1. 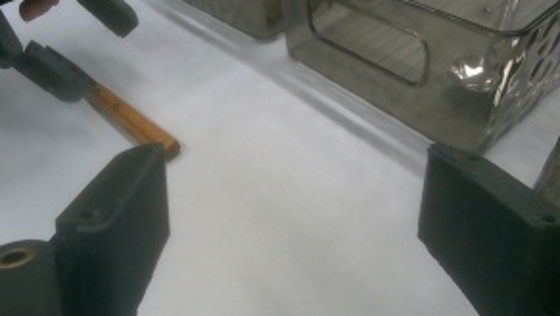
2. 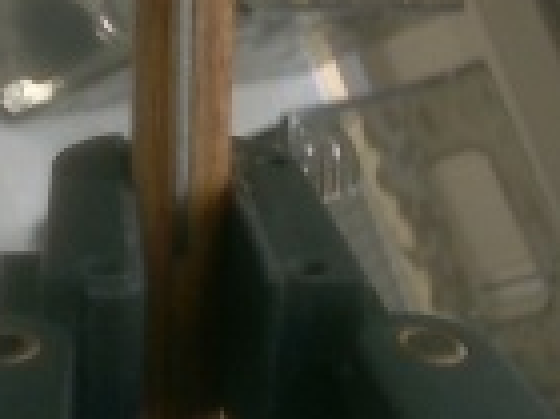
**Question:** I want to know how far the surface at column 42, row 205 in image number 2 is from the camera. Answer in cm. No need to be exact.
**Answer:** That's 23 centimetres.

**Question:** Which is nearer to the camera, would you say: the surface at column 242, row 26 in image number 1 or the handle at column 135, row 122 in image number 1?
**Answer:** I'd say the handle at column 135, row 122 in image number 1.

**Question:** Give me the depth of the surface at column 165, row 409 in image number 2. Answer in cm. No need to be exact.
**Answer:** About 8 centimetres.

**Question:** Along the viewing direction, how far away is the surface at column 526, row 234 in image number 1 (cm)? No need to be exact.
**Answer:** Around 7 centimetres.

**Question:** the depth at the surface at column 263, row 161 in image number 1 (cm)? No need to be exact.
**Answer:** Approximately 24 centimetres.

